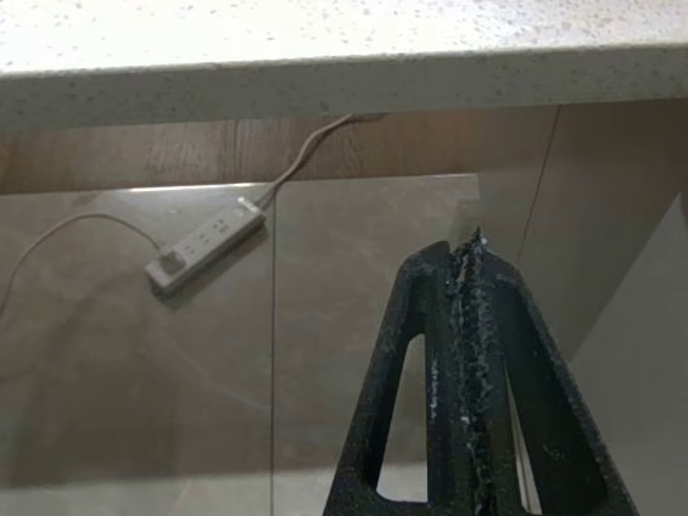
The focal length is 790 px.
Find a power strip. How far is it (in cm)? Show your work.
Pixel: (228, 228)
Opposite edges: (152, 283), (254, 206)
Span in the image = sqrt((254 - 152)**2 + (283 - 206)**2) = 128 px
True span ~ 21.1 cm
Distance = focal length * true span / span in the image = 790 * 21.1 / 128 = 130.2 cm
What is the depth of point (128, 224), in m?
1.347
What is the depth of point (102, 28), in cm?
37.0
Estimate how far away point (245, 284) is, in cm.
128.7
